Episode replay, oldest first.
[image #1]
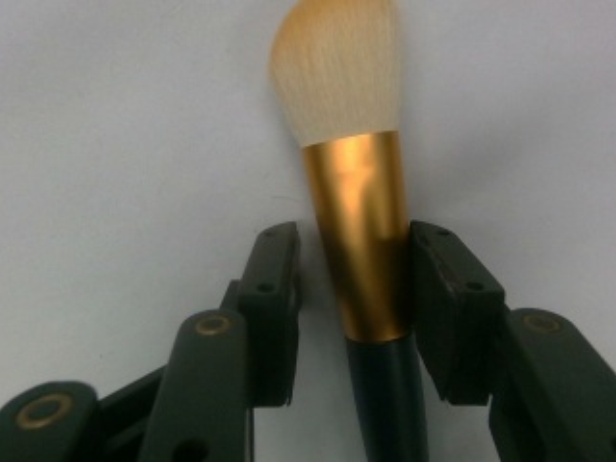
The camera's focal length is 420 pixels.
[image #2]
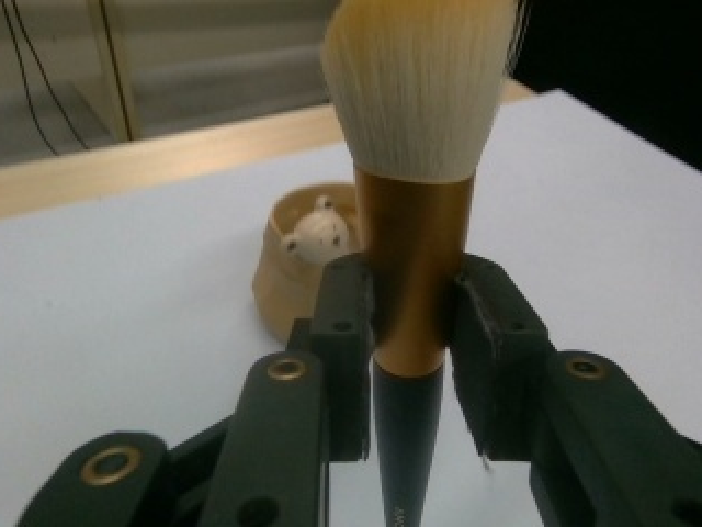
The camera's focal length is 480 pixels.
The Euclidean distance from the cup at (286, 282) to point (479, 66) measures 21.1 cm.
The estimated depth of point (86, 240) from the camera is 33.9 cm.
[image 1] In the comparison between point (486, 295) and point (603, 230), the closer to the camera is point (486, 295).
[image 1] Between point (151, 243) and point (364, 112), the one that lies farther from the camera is point (151, 243).
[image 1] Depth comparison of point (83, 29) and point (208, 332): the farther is point (83, 29).
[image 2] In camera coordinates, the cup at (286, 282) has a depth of 26.7 cm.
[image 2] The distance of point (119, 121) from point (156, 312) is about 143.1 cm.
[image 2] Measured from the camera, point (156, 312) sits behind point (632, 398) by 24.3 cm.
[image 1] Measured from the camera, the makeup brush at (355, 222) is 8.0 cm away.
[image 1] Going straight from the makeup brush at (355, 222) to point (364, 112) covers 2.0 cm.
